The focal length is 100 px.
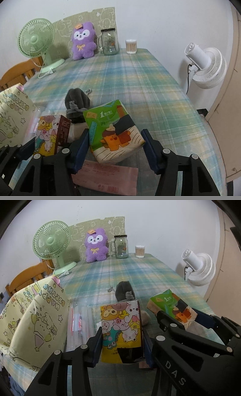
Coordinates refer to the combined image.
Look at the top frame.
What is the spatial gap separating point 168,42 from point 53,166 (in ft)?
2.406

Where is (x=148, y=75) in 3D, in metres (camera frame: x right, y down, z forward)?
(0.084, -0.070, 0.298)

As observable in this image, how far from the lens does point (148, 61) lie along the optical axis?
38.3 cm

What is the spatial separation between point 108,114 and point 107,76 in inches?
7.95

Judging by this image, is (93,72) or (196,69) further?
(196,69)

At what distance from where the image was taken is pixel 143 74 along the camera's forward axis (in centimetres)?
30.2

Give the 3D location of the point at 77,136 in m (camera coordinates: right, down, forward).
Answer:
(-0.066, 0.059, 0.141)

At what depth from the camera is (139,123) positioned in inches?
6.59

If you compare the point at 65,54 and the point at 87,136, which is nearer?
the point at 87,136

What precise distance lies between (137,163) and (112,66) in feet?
1.055

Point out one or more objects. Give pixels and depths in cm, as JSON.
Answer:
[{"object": "grey pouch", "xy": [77, 103], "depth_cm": 15.5}, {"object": "green tissue pack", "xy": [115, 132], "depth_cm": 10.8}]

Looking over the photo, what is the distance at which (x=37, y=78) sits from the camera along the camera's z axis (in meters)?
0.412

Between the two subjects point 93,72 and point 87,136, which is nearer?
point 87,136

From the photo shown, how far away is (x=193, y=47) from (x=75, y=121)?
0.612m

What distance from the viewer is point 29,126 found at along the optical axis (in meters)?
0.149

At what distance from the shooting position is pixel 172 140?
0.447ft

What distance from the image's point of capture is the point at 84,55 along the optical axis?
19.28 inches

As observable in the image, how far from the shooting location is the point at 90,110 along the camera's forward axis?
12.6cm
